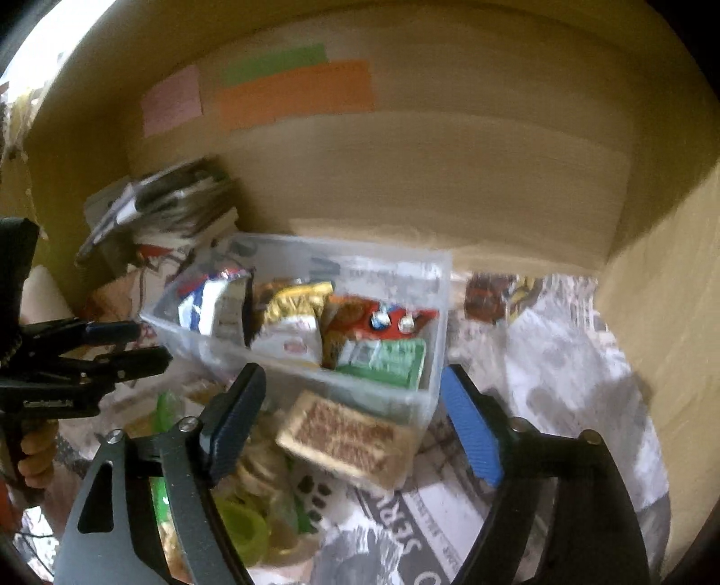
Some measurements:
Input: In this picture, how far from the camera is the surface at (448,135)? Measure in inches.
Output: 9.5 inches
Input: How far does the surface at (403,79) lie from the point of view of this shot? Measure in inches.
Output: 8.4 inches
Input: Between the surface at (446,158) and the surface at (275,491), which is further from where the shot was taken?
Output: the surface at (446,158)
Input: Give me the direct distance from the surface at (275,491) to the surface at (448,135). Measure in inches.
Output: 13.0 inches
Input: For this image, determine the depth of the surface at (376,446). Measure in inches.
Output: 5.3 inches
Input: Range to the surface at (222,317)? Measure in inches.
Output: 8.8 inches
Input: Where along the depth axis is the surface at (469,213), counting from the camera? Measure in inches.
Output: 11.3 inches
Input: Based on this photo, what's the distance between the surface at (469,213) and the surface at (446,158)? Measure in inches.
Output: 2.7 inches
